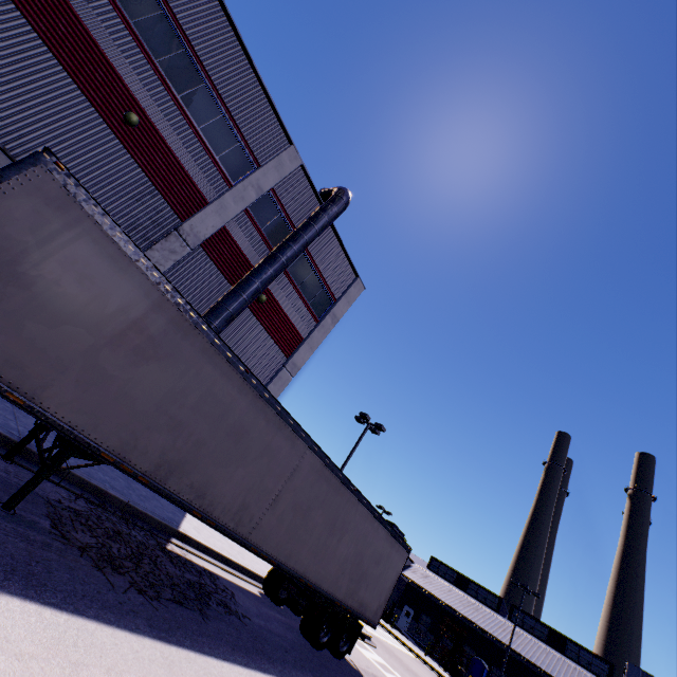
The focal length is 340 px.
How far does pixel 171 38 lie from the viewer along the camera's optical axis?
1254cm

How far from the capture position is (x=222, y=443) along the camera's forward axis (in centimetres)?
716

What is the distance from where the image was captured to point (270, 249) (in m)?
16.4

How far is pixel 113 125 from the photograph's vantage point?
37.6 ft

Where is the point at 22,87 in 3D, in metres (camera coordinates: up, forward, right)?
(7.29, 9.82, -9.16)

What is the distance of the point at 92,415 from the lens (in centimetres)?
551

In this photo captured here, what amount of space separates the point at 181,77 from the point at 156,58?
921 millimetres

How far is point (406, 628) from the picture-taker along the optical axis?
44.2 meters

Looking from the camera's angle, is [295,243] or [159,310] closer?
[159,310]

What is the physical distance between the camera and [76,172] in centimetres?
1089

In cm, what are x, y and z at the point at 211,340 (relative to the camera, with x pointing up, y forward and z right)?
(-3, 679, -256)

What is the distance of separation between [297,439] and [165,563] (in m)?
3.90

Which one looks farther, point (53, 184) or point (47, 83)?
point (47, 83)

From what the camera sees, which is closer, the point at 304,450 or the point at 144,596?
the point at 144,596

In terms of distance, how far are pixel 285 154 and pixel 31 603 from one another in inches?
674

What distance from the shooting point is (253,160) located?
50.1 feet

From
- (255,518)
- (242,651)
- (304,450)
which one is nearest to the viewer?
(242,651)

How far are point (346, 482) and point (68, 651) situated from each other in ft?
24.0

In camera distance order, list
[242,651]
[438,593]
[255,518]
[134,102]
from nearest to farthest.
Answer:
[242,651] < [255,518] < [134,102] < [438,593]

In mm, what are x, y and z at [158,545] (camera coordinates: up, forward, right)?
(-5098, 8344, -4446)

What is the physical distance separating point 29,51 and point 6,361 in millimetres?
10940

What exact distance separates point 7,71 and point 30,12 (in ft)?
6.32

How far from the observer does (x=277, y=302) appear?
55.9 feet
